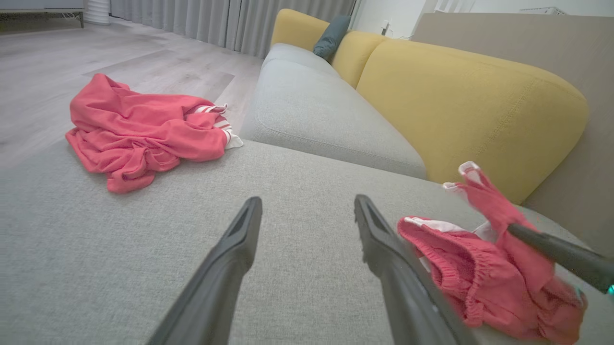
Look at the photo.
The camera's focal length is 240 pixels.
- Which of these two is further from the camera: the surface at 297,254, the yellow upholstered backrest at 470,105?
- The yellow upholstered backrest at 470,105.
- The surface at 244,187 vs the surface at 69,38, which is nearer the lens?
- The surface at 244,187.
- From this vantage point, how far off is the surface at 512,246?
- About 226mm.
